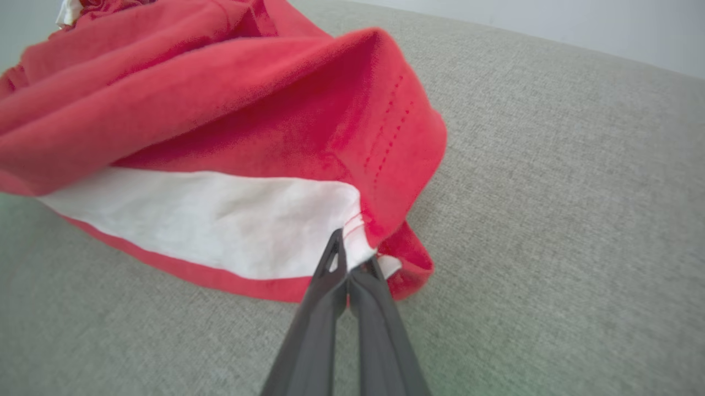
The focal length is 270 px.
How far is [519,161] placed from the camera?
0.422 ft

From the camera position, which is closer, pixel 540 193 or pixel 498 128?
pixel 540 193

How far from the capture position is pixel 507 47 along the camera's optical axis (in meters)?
0.19

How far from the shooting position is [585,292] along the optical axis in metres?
0.10

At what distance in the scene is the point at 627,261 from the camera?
0.325ft

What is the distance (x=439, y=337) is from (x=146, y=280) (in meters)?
0.12

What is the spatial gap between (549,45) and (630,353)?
206 mm

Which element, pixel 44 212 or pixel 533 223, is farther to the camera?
pixel 44 212

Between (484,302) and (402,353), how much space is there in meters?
0.05

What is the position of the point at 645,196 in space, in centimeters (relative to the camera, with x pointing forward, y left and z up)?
(11.4, -13.0, 0.1)

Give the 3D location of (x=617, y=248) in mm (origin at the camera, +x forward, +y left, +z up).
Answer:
(102, -104, -20)

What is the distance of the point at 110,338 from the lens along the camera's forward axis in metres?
0.11

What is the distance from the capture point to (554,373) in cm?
8.3

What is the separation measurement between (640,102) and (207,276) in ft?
0.82

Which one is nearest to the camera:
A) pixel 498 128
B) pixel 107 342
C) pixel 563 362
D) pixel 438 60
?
pixel 563 362

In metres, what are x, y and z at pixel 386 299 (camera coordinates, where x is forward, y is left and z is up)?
(0.069, -0.009, -0.026)

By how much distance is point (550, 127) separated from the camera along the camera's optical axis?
141 mm

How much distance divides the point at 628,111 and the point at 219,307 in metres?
0.23

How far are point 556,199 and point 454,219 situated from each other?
4.6 centimetres

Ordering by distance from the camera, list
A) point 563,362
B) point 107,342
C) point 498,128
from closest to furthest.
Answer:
1. point 563,362
2. point 107,342
3. point 498,128

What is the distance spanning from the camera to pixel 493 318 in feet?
0.31

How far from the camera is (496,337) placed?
9.0 centimetres

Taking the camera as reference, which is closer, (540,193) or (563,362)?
(563,362)
